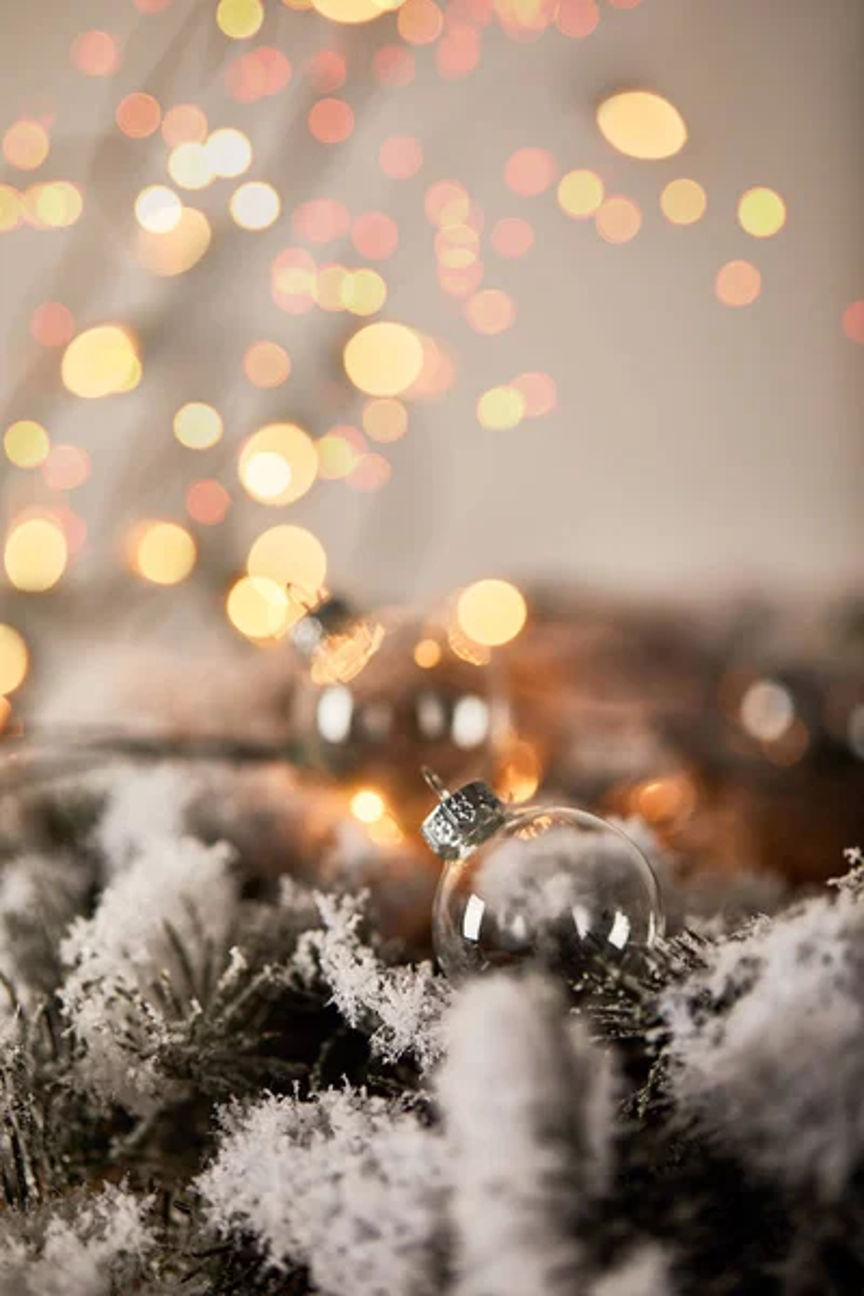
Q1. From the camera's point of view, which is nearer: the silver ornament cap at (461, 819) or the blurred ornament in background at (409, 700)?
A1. That would be the silver ornament cap.

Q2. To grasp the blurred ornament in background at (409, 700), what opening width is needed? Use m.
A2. Roughly 0.070 metres.

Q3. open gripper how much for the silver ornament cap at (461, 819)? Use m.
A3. Just about 0.021 metres.

